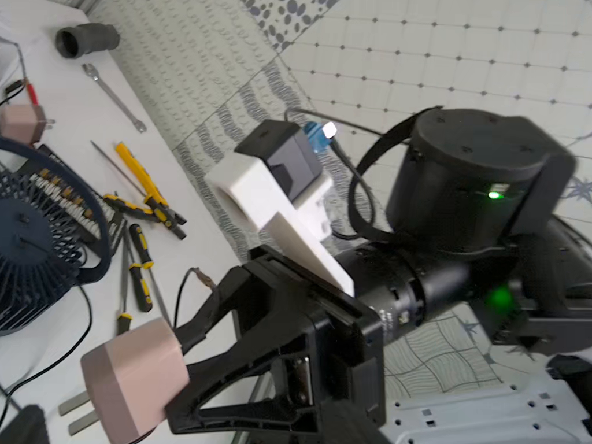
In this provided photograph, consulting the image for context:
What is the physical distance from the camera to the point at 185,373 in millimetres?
187

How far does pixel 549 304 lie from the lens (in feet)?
0.895

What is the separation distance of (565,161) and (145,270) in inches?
16.72

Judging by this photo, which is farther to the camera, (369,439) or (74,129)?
(74,129)

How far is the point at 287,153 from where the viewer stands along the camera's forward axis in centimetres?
20.7

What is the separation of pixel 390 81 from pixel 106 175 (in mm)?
461

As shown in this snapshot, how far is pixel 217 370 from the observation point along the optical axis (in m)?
0.196

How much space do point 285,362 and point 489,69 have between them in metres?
0.569

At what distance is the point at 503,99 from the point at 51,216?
624 millimetres

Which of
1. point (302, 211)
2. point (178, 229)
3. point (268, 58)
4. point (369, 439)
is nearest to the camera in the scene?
point (369, 439)

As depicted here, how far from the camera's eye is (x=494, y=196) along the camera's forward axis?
24.4 cm

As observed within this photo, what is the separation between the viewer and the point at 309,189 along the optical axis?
22.1cm

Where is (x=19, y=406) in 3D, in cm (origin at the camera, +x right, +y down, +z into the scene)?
(-22.5, 14.4, 27.9)

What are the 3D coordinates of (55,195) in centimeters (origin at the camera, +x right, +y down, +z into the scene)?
(-27.1, -2.8, 39.0)

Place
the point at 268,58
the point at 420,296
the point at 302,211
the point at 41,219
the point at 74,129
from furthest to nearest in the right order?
the point at 268,58
the point at 74,129
the point at 41,219
the point at 420,296
the point at 302,211

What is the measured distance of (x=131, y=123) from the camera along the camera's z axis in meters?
0.646

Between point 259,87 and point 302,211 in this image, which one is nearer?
point 302,211

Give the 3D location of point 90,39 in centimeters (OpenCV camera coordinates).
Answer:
(-34.4, -29.2, 58.6)

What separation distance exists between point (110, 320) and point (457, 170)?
1.172ft

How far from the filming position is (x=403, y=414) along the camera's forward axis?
0.476 metres

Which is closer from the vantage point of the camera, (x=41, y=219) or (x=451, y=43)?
(x=41, y=219)

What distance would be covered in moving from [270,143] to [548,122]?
1.866ft

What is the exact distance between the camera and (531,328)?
0.278 meters
